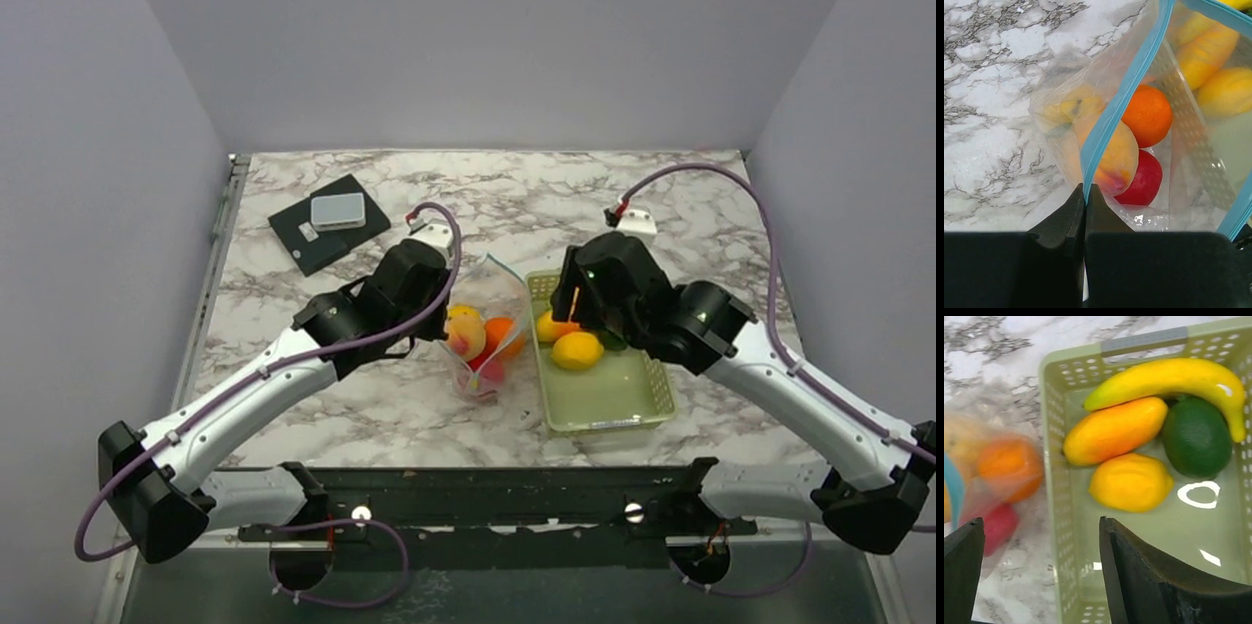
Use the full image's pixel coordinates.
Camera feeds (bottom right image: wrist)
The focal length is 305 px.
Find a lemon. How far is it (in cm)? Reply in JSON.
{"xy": [1131, 482], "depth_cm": 30.6}
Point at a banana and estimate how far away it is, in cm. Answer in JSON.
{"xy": [1168, 376], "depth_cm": 29.0}
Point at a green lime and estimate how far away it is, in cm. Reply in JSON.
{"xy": [1196, 437], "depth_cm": 28.7}
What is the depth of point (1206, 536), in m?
0.344
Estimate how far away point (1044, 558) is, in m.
0.396
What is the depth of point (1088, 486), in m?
0.377
